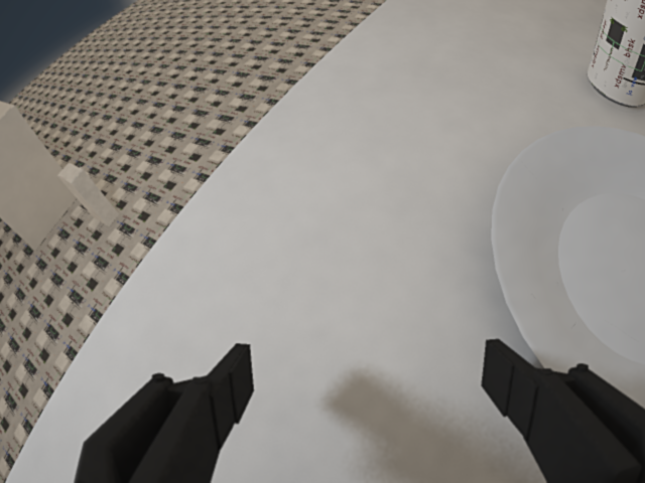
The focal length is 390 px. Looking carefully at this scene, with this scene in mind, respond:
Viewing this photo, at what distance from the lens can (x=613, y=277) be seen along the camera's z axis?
0.603 ft

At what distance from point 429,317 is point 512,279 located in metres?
0.05

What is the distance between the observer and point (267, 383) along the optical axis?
0.19 meters

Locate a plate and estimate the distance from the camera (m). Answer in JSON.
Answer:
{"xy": [636, 275], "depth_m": 0.181}

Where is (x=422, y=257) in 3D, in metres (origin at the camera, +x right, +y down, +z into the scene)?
(0.057, 0.009, 0.219)

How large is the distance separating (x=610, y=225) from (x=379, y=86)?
0.21 meters

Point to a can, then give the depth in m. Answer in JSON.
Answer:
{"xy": [632, 48], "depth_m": 0.220}

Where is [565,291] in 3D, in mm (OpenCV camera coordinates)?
(133, 28, 186)

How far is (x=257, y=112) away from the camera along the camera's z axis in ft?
6.22

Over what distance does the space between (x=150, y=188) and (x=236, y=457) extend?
5.765 ft

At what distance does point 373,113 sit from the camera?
11.66 inches

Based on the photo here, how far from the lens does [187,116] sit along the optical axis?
1998 millimetres

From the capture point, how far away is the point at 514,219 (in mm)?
200

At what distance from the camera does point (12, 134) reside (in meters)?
1.35

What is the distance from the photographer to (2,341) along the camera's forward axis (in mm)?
1375

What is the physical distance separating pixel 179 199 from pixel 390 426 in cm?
162.8
